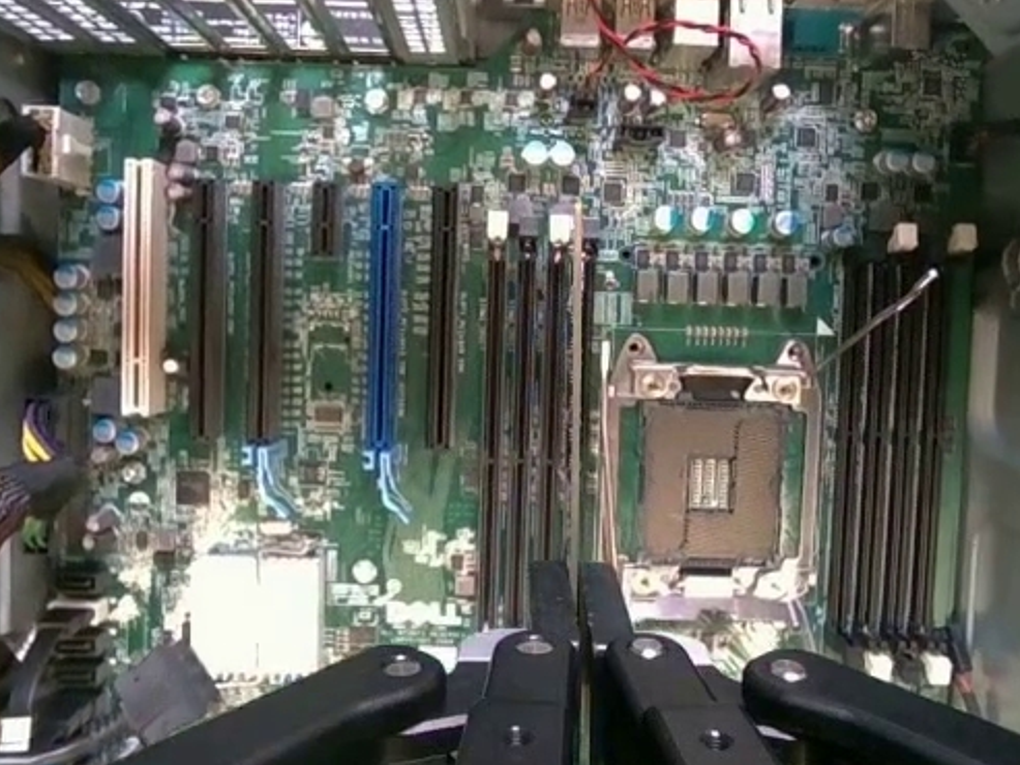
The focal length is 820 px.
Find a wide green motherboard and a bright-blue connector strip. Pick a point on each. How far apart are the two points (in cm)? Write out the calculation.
Wide green motherboard: at (309, 294), depth ≈ 28.1 cm
Bright-blue connector strip: at (383, 325), depth ≈ 27.8 cm
Difference in the image plane ≈ 2.8 cm
Depth difference = 28.1 − 27.8 = 0.3 cm
Total distance = √(difference in the image plane² + depth difference²) = √(2.8² + 0.3²) = 2.8 cm
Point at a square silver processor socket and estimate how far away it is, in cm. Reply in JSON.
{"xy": [714, 470], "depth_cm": 28.5}
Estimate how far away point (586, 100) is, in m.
0.262
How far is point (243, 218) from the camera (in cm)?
27.9
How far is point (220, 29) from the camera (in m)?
0.262
